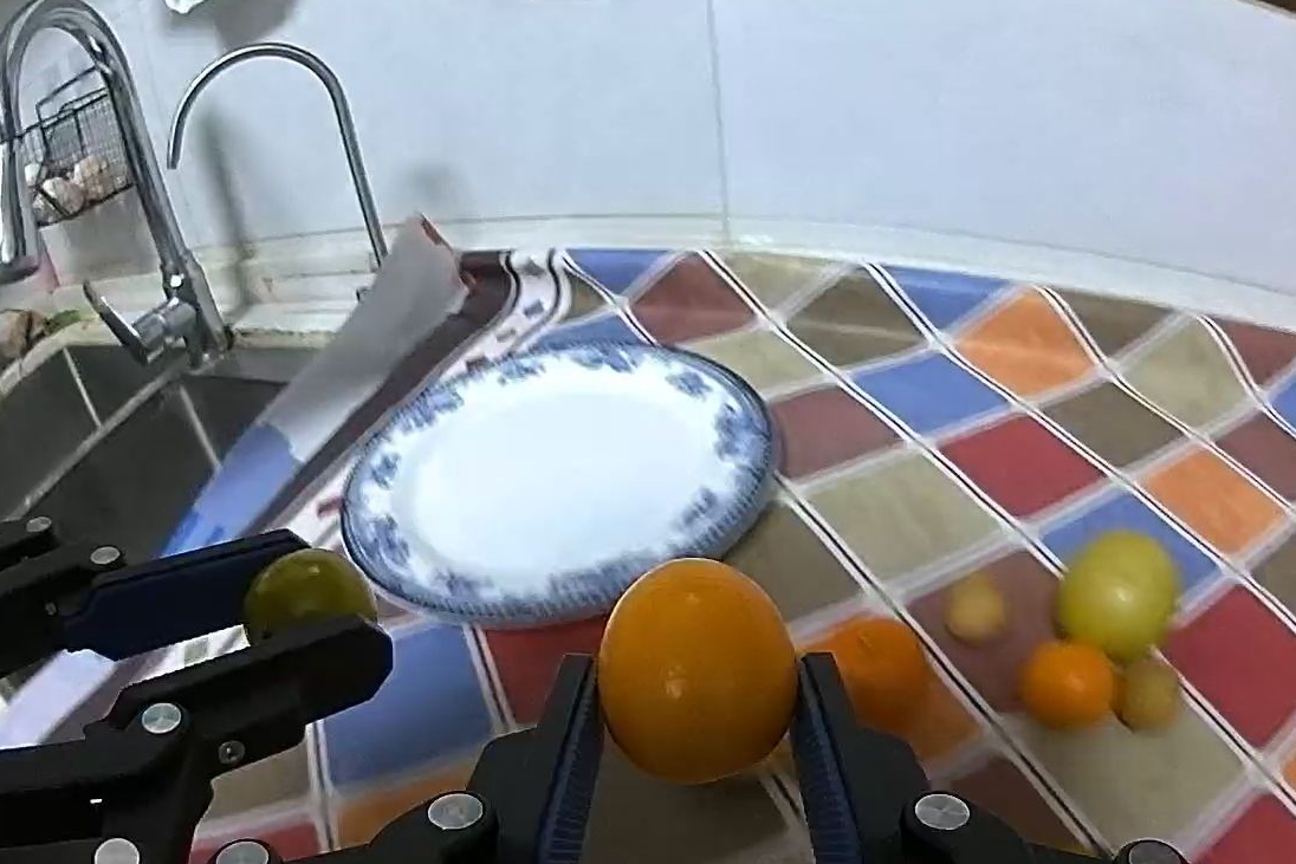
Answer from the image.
which direction does the plate near (x=544, y=478) need to be dragged to reach the large green fruit near (x=1115, y=601), right or left? Answer: Right.
Which horizontal direction does the small orange near (x=695, y=664) take toward the large green fruit near (x=1115, y=601) in this image, right or left? Answer: Right.
With the gripper camera view in mind, would the small orange near (x=695, y=664) be narrower than 2 cm? Answer: No.
Using the small orange near (x=695, y=664) as the origin, is the plate near (x=544, y=478) up or down along the image's vertical axis? Answer: Up.
Is the large green fruit near (x=1115, y=601) positioned nearer to the camera than the small orange near (x=695, y=664), or farther away from it? Answer with closer or farther. Answer: Farther.
